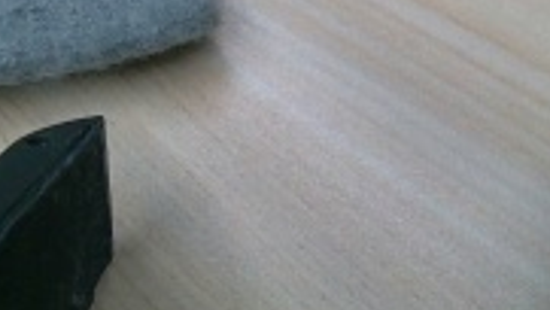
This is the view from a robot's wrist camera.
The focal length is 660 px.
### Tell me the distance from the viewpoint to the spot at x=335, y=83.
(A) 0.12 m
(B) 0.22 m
(A) 0.12 m

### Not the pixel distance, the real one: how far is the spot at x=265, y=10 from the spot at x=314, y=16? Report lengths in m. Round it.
0.01 m

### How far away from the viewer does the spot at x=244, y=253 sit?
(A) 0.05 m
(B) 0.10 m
(B) 0.10 m

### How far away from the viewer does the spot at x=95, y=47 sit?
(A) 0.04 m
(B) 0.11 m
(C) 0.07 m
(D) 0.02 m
(B) 0.11 m

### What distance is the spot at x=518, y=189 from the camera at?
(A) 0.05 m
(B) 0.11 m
(B) 0.11 m

